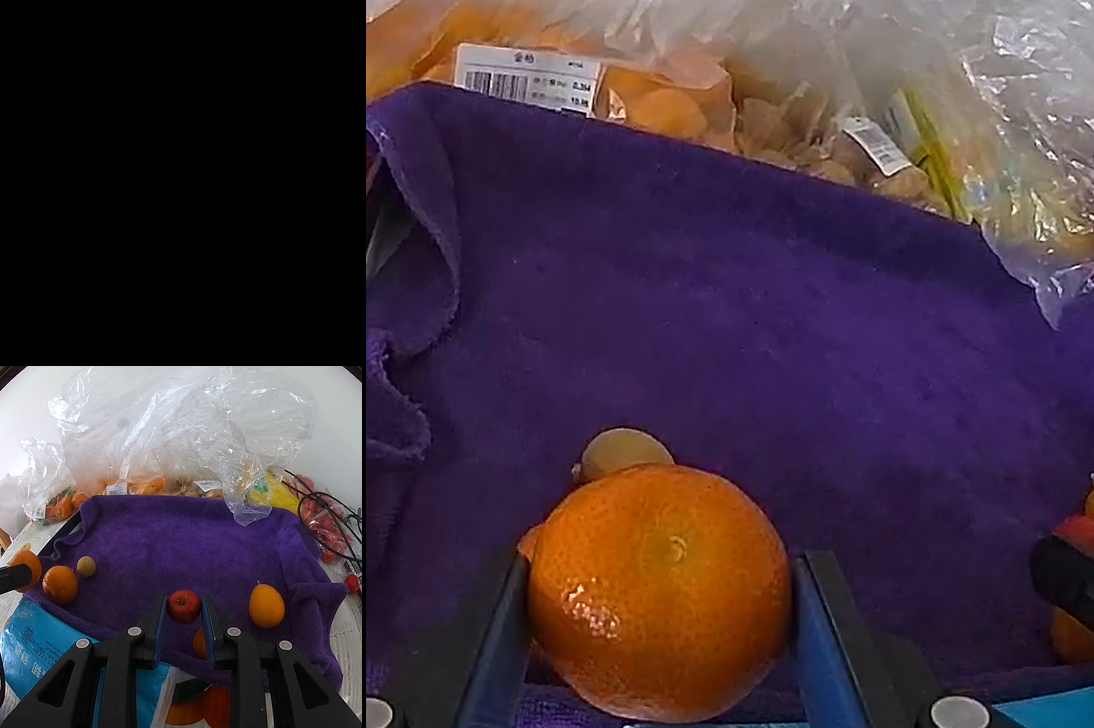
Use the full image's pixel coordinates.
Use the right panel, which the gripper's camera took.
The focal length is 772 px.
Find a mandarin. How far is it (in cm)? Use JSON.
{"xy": [660, 592], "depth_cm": 10.3}
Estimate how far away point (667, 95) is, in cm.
28.1
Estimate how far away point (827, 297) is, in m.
0.30
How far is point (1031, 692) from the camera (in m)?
0.16
